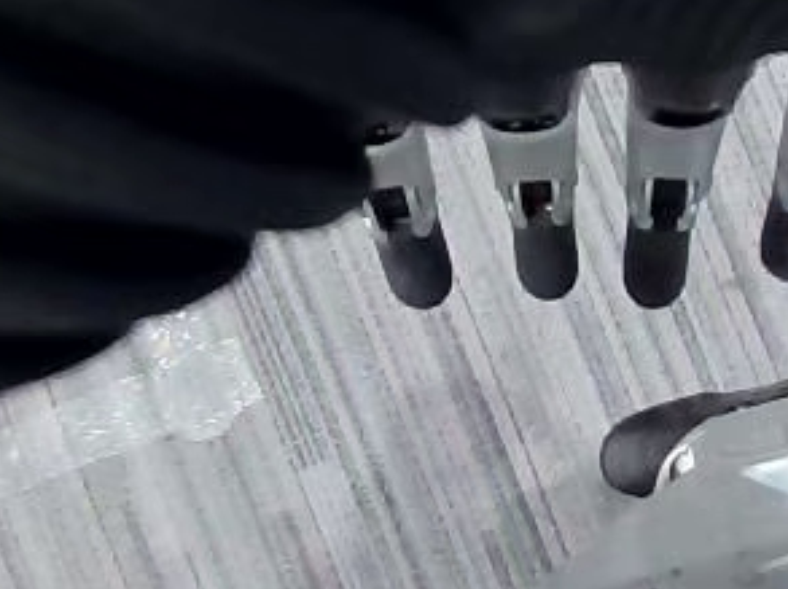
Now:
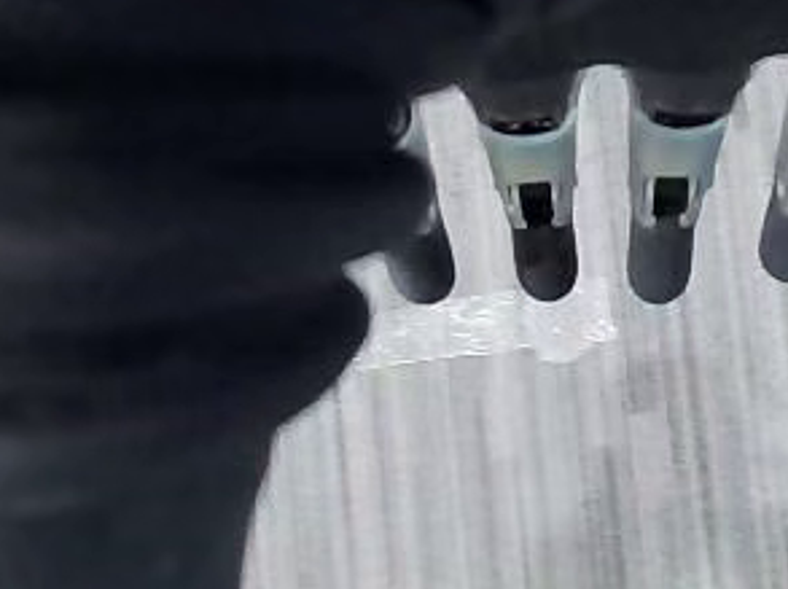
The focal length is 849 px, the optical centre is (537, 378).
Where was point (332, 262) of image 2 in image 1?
on the gripper
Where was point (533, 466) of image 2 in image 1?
[210, 554]
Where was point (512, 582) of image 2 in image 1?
out of view
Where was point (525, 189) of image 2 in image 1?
on the gripper
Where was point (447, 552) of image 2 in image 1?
out of view
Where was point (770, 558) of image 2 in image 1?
[473, 570]
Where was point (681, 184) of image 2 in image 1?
on the gripper
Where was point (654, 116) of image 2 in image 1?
on the gripper
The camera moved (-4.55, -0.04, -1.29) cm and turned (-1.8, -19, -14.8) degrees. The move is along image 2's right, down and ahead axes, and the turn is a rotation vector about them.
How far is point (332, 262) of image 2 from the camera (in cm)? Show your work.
Match in image 1: it moves with the camera, so can't triangulate
Depth by eye: about 6.7 cm
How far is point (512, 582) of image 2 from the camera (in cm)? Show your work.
Match in image 1: out of view, so can't triangulate
Depth by eye: about 74.6 cm
